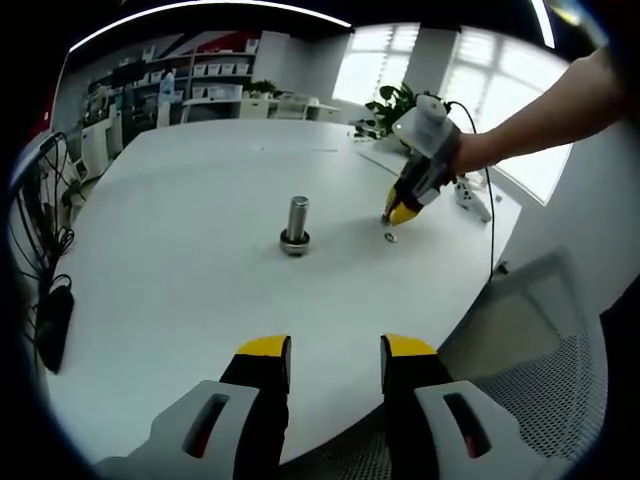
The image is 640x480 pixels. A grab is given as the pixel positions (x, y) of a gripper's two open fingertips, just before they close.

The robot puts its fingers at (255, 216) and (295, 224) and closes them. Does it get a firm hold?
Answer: No

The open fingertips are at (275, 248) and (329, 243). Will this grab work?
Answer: No

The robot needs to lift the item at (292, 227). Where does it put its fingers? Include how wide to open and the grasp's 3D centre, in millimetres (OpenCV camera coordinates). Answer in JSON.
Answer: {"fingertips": [[279, 222], [313, 226]], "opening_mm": 39, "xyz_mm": [-40, -21, 235]}

